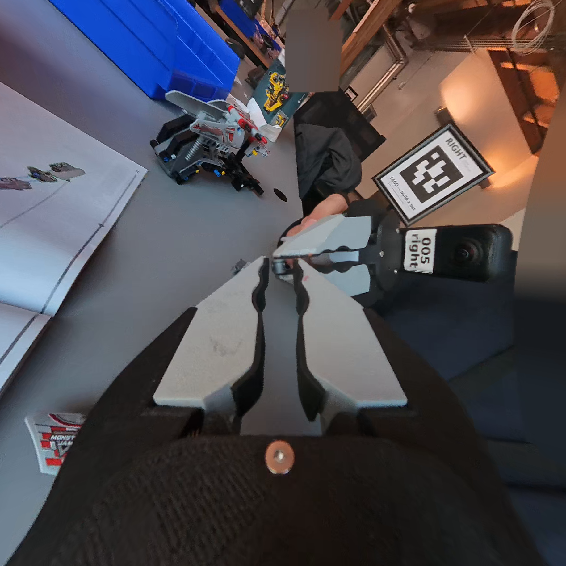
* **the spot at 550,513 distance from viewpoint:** 17.6 cm
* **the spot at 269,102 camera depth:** 71.8 cm
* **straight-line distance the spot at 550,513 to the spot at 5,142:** 47.3 cm
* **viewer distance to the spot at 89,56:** 31.8 cm
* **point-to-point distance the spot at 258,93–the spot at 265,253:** 62.2 cm
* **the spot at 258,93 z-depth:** 70.6 cm
